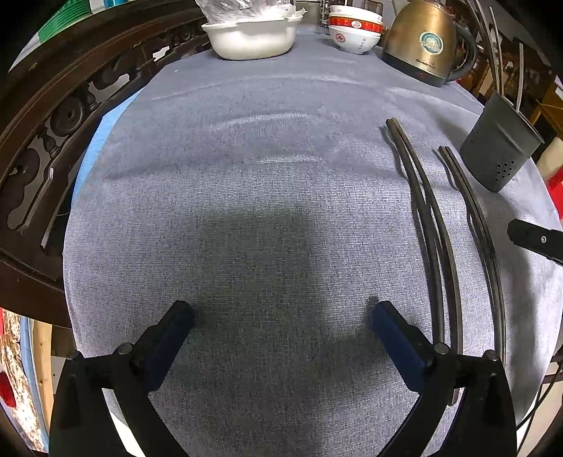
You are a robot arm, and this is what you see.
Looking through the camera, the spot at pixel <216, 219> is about 13 cm away.
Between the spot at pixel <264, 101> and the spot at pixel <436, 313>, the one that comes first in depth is the spot at pixel <436, 313>.
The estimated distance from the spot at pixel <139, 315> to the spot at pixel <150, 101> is 29 cm.
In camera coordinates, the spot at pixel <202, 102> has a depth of 20 cm.
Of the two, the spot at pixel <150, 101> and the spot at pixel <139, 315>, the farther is the spot at pixel <150, 101>.
